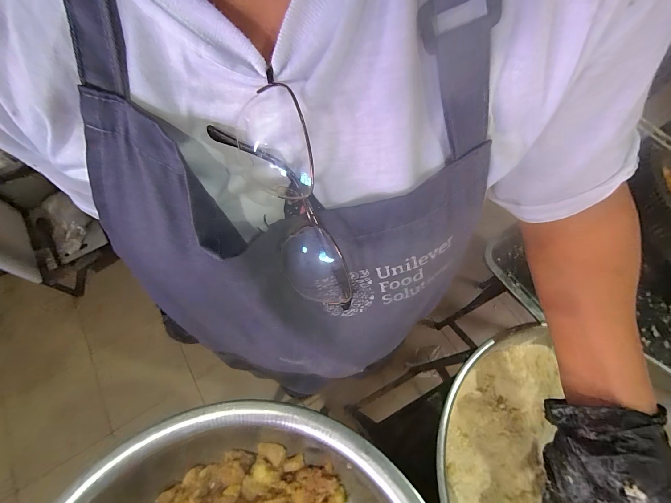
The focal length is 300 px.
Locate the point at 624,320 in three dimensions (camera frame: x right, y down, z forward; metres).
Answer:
(0.252, 0.060, 0.258)

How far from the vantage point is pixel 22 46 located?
138 millimetres

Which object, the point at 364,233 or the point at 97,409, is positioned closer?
the point at 364,233

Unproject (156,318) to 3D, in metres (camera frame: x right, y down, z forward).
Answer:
(-0.876, 0.326, 1.453)

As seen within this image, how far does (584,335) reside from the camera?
269 mm

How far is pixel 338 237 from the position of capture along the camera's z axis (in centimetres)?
17.8

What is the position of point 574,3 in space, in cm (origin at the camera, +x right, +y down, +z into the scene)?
(10.3, -10.7, 12.7)

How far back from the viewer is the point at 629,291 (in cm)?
26.2

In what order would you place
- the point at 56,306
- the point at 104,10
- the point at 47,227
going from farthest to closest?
1. the point at 56,306
2. the point at 47,227
3. the point at 104,10

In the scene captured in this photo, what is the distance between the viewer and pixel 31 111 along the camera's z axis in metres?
0.15

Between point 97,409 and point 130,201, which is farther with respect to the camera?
point 97,409

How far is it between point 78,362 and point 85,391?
116mm

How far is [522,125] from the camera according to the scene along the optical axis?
0.562ft

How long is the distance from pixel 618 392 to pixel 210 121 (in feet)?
1.22

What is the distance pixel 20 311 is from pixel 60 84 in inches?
58.70

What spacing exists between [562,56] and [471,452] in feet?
1.22

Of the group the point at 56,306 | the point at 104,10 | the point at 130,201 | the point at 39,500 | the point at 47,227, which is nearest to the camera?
the point at 104,10

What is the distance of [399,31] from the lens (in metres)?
0.13

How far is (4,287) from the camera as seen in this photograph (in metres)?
1.10

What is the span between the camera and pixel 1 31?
13.9cm

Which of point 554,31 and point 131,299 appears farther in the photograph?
point 131,299

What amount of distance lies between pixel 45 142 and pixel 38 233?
4.253 feet

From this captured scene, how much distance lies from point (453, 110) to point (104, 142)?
0.607 ft
